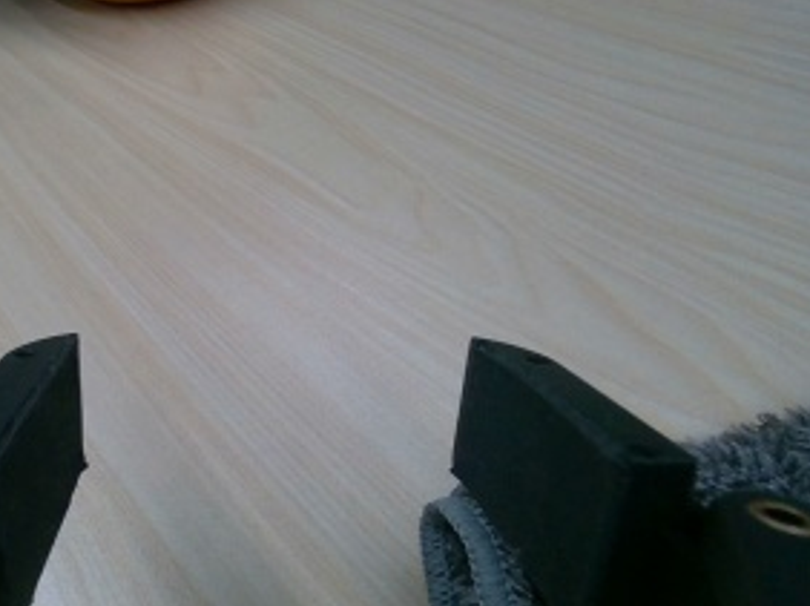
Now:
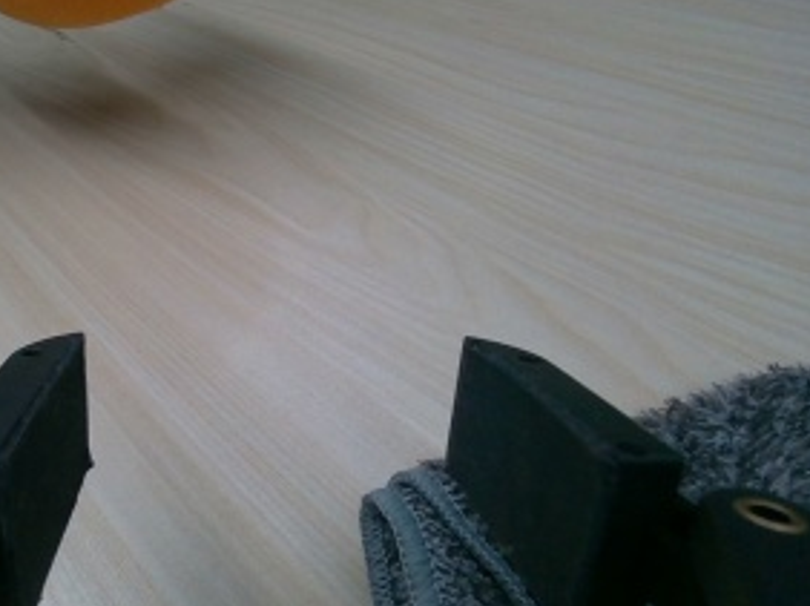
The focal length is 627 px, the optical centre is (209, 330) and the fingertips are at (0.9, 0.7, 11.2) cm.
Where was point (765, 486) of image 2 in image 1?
out of view
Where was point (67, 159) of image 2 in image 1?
[101, 123]
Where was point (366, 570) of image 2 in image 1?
[423, 582]
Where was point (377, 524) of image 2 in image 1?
[440, 534]
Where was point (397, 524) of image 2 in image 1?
[470, 539]
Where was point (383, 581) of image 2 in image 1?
[444, 596]
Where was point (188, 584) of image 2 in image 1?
[229, 585]
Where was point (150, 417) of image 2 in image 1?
[188, 403]
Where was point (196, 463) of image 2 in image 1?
[238, 455]
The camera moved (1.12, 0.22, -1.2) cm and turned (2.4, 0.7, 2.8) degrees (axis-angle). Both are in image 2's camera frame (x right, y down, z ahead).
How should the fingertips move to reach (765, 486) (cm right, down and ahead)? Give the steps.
In image 1: out of view, so can't triangulate
Depth ≈ 11.3 cm
Right of the camera = (x - centre x) * depth / focal length = (765 - 209) * 11.3 / 627 = 10.0 cm
Down from the camera = (y - centre y) * depth / focal length = (486 - 330) * 11.3 / 627 = 2.8 cm
Offset = (right, down, depth) - fingertips = (10.0, 2.8, 11.3) - (0.9, 0.7, 11.2) = (9.1, 2.1, 0.1) cm
Between the fingers? no
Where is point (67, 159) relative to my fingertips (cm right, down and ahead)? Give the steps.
In image 1: (101, 123)
Lens distortion: small, but the parallax is too slight for a reliable depth
Depth ≈ 30.0 cm
Right of the camera = (x - centre x) * depth / focal length = (67 - 209) * 30.0 / 627 = -6.8 cm
Down from the camera = (y - centre y) * depth / focal length = (159 - 330) * 30.0 / 627 = -8.2 cm
Offset = (right, down, depth) - fingertips = (-6.8, -8.2, 30.0) - (0.9, 0.7, 11.2) = (-7.7, -8.9, 18.8) cm
Between the fingers? no
